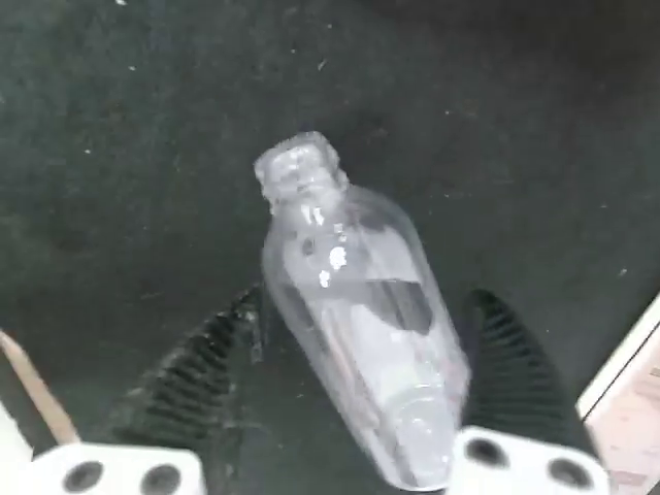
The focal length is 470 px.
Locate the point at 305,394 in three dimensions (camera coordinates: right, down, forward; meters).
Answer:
(-0.006, 0.054, 0.168)

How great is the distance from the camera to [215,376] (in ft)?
0.322

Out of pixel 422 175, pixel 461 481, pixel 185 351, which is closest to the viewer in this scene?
pixel 461 481

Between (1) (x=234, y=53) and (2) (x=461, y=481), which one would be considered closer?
(2) (x=461, y=481)

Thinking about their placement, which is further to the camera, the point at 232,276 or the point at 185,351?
the point at 232,276

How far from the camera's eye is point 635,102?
142mm

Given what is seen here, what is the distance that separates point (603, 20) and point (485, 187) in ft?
0.179

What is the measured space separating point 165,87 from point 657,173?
155mm

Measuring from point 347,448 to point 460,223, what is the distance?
0.320ft

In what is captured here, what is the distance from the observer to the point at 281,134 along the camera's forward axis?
0.128m

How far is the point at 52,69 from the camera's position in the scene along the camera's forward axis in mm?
113

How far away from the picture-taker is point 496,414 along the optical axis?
0.086m

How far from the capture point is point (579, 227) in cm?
15.9

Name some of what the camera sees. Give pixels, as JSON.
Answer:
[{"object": "topless bottle", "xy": [339, 268]}]

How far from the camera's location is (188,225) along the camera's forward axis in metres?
0.134

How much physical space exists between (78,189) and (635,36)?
161 millimetres

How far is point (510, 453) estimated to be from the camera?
0.247 ft

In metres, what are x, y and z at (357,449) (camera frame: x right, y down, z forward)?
(0.013, 0.080, 0.182)
